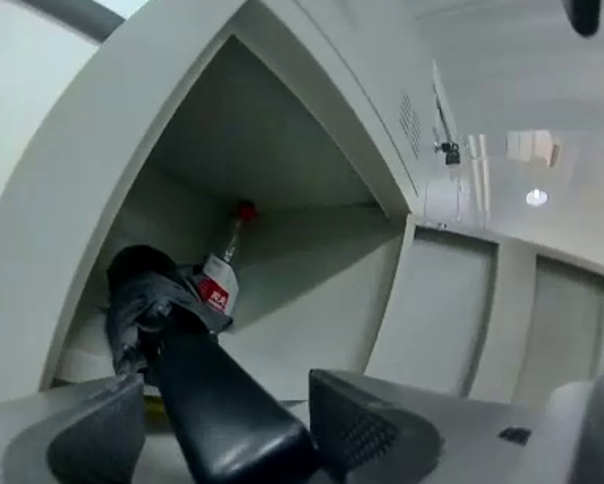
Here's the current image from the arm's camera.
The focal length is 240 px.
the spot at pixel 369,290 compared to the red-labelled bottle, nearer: The spot at pixel 369,290.
